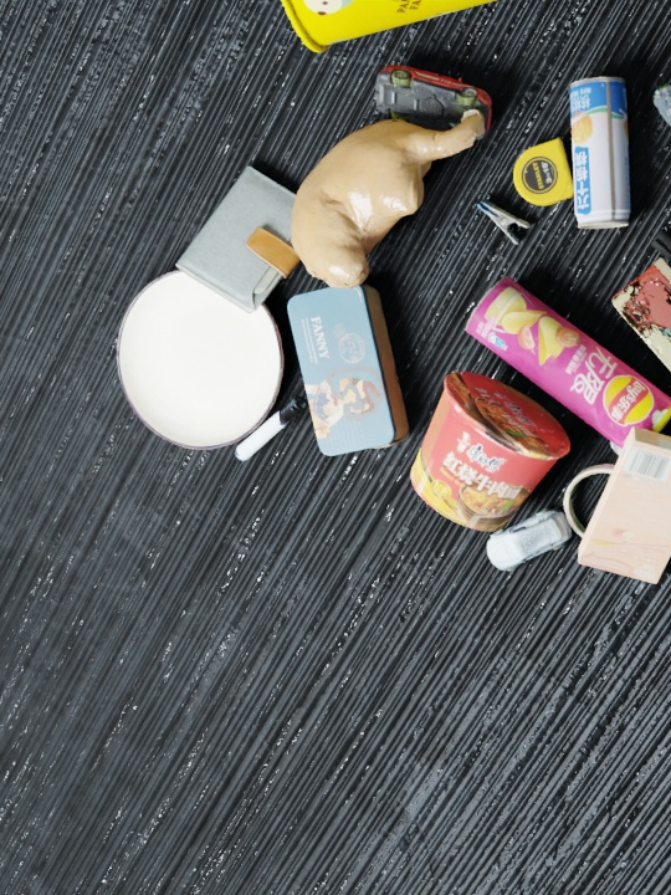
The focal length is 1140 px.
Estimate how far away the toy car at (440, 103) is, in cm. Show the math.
Opposite edges: (374, 86), (492, 117)
True size across the view: about 11.9 cm
Size in the image = sqrt((492 - 374)^2 + (117 - 86)^2) = 122 px
Depth = focal length * true size / size in the image = 1140 * 11.9 / 122 = 111.2 cm
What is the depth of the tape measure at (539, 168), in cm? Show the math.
Opposite edges: (547, 140), (547, 206)
True size across the view: about 6.4 cm
Size in the image = 206 - 140 = 66 px
Depth = focal length * true size / size in the image = 1140 * 6.4 / 66 = 110.5 cm
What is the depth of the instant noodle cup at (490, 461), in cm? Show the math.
Opposite edges: (518, 391), (453, 522)
True size across the view: about 14.3 cm
Size in the image = sqrt((518 - 453)^2 + (522 - 391)^2) = 146 px
Depth = focal length * true size / size in the image = 1140 * 14.3 / 146 = 111.7 cm
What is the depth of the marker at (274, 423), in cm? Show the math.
Opposite edges: (236, 458), (305, 397)
True size across the view: about 9.7 cm
Size in the image = sqrt((305 - 236)^2 + (458 - 397)^2) = 92 px
Depth = focal length * true size / size in the image = 1140 * 9.7 / 92 = 120.2 cm
